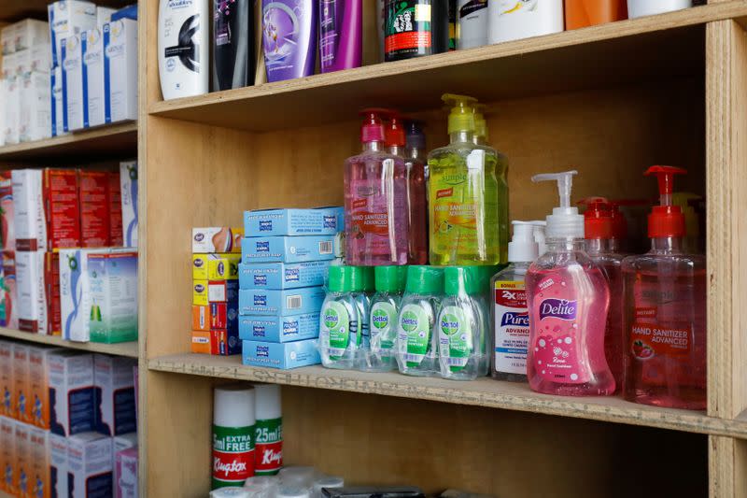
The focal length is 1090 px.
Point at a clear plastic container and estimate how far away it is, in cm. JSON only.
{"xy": [460, 327], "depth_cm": 96.9}
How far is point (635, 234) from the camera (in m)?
1.009
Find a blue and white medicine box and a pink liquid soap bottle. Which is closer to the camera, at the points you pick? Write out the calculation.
Blue and white medicine box: pixel (293, 221), depth ≈ 108.5 cm
Pink liquid soap bottle: pixel (666, 312), depth ≈ 86.5 cm
Depths: 86.5 < 108.5
Closer: pink liquid soap bottle
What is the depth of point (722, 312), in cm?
81.9
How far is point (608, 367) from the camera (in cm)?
91.8
